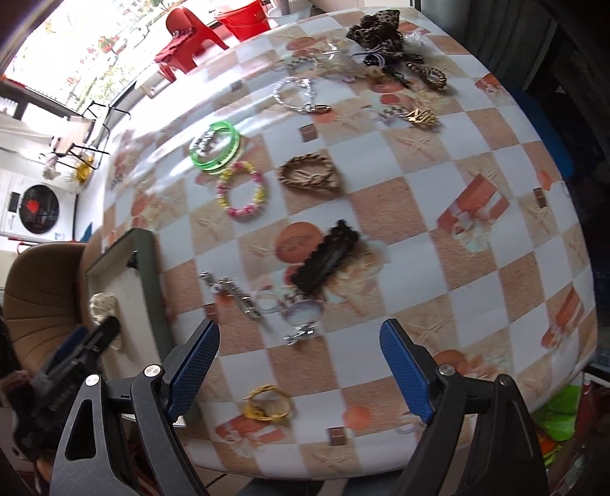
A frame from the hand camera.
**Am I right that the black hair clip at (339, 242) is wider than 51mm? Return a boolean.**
false

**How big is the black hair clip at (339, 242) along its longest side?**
roughly 7.7cm

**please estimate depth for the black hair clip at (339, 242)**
roughly 22.2cm

